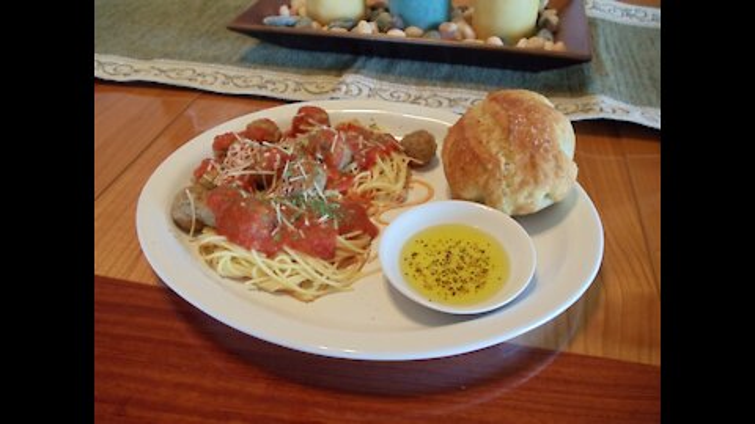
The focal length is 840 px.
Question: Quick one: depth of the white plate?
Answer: 528 mm

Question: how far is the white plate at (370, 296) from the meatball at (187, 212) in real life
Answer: 139 mm

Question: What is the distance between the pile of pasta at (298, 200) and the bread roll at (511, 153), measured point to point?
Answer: 148 mm

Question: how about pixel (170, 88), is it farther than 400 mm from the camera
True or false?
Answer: true

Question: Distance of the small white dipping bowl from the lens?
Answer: 566 mm

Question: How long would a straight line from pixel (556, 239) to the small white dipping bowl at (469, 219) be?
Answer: 59 mm

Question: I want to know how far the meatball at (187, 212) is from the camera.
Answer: 567 mm

